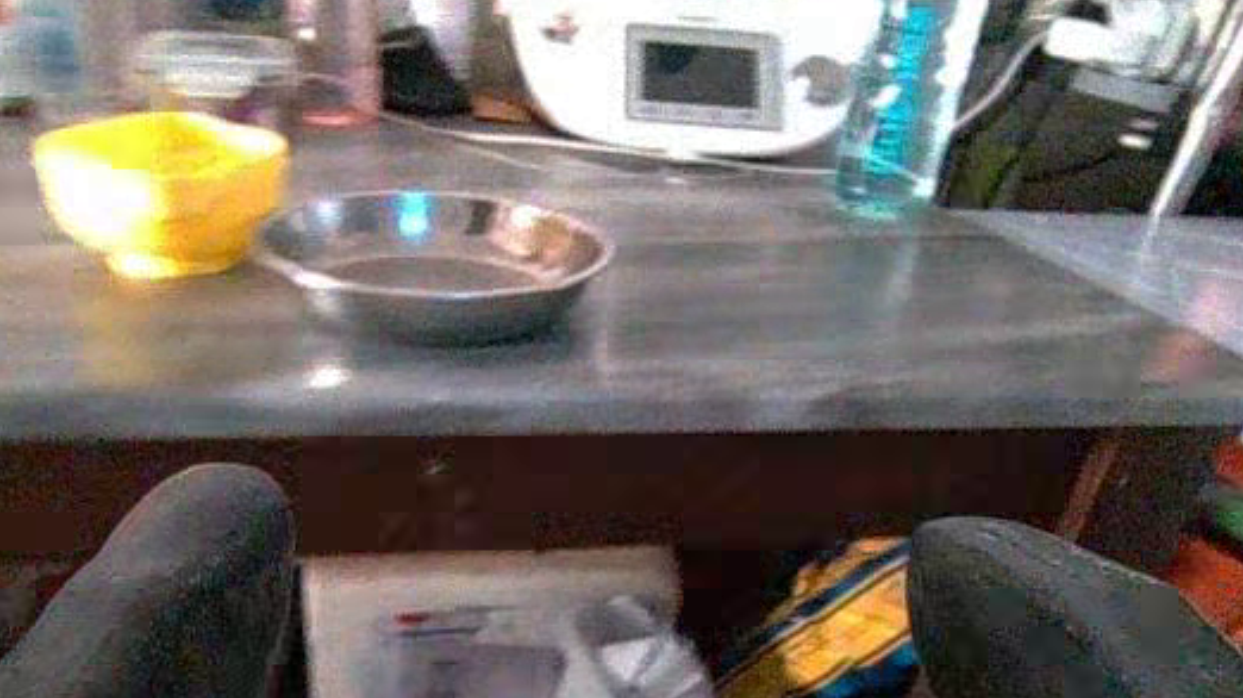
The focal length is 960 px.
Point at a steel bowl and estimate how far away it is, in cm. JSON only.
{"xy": [432, 260], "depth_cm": 45.6}
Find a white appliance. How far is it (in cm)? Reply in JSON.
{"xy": [696, 27], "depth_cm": 73.5}
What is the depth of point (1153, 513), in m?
0.473
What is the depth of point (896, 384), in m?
0.387
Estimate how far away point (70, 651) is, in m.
0.067
